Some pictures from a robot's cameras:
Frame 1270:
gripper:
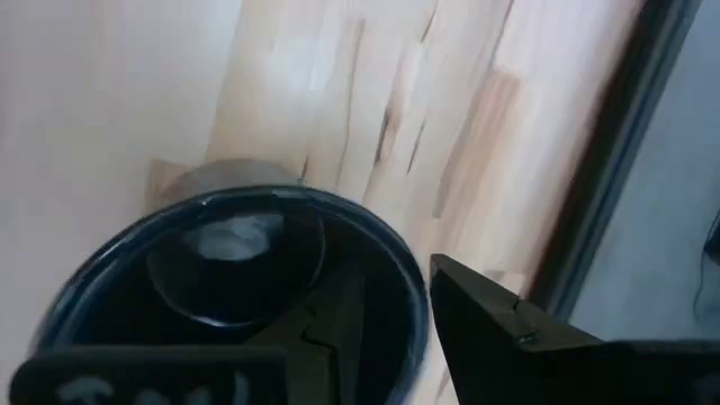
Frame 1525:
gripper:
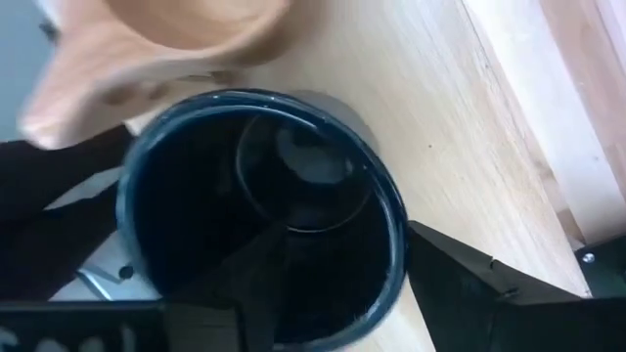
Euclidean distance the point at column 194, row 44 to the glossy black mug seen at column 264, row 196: 8.4 centimeters
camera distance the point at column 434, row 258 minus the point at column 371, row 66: -8.6 centimeters
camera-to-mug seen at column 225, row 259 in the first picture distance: 15.4 centimeters
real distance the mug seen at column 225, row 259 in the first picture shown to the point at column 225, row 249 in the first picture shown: 0.4 centimeters
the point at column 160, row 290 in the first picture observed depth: 12.2 centimeters
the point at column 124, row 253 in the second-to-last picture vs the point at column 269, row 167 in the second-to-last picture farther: the point at column 269, row 167 in the second-to-last picture
